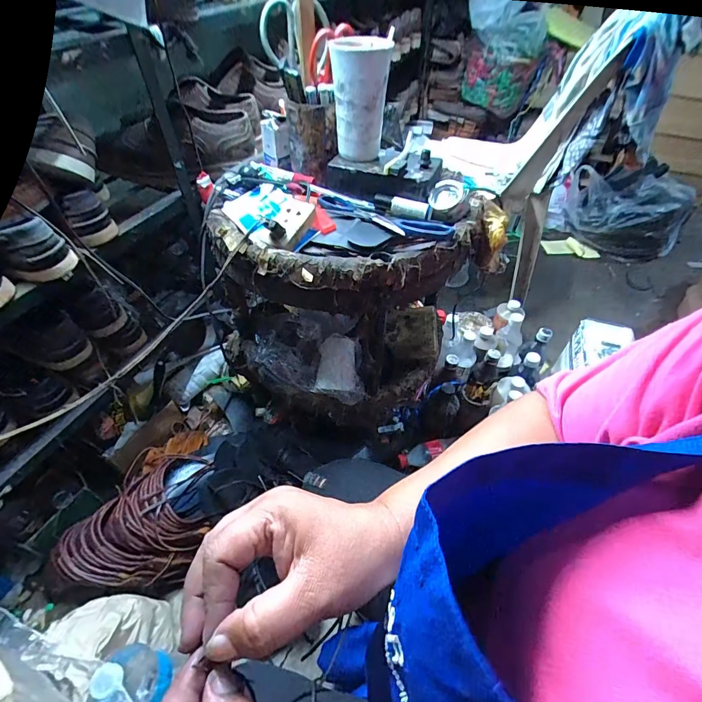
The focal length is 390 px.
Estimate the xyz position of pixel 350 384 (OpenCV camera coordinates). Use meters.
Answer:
(-0.001, 0.053, 0.613)

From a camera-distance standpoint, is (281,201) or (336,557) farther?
(281,201)

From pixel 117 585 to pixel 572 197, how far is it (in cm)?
191.1

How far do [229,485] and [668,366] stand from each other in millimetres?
675

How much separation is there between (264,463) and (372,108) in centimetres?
61.3

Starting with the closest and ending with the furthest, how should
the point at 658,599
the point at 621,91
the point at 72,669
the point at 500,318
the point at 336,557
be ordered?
the point at 658,599
the point at 336,557
the point at 72,669
the point at 621,91
the point at 500,318

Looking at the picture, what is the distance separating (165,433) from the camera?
869 millimetres

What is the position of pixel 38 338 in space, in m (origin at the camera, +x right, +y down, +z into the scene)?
(-0.481, -0.019, 0.597)

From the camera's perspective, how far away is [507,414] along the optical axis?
314mm

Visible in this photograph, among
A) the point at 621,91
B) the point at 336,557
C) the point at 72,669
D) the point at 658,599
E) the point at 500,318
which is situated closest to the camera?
the point at 658,599

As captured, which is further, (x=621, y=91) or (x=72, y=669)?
(x=621, y=91)

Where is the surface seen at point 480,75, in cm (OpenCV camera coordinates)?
(50.7, -107.5, 151.6)

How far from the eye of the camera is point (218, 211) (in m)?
0.528

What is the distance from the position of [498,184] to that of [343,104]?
69.6 cm

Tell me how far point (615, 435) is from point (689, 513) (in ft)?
0.216

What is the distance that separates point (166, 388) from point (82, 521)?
29.8cm

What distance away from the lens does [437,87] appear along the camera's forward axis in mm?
1664

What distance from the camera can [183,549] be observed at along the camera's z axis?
708 mm

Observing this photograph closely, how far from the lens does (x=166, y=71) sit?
579 millimetres

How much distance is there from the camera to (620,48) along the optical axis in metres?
0.705

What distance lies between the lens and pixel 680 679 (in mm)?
138

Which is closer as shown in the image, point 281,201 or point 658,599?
point 658,599

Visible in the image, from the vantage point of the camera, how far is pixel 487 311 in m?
1.225
